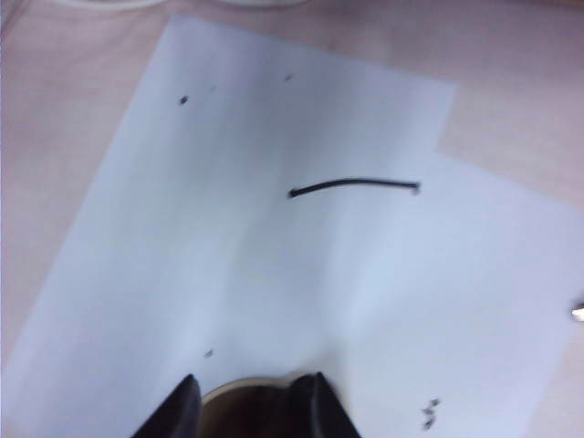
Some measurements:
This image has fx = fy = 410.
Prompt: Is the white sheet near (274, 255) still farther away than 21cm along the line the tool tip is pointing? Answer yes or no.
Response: no

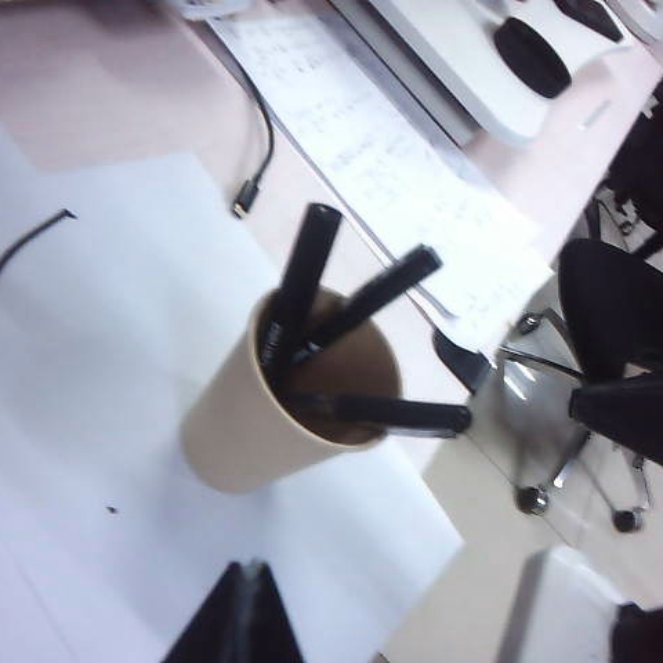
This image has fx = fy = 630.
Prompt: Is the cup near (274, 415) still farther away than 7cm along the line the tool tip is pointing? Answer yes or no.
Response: yes

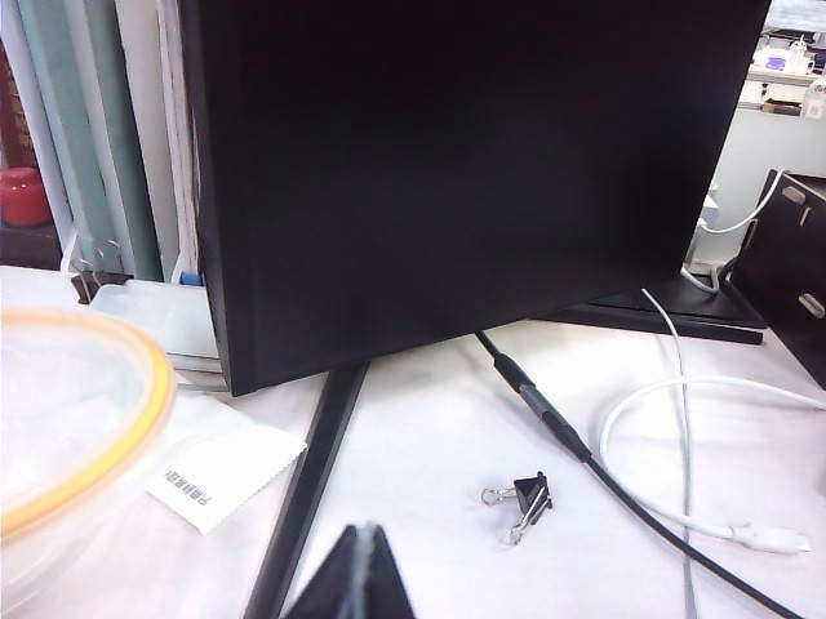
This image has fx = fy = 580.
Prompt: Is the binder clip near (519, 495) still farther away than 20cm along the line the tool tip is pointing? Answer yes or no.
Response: no

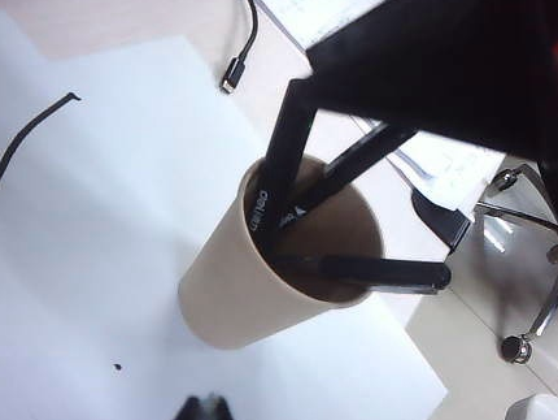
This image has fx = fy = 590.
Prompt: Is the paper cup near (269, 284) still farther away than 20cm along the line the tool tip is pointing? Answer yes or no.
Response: no

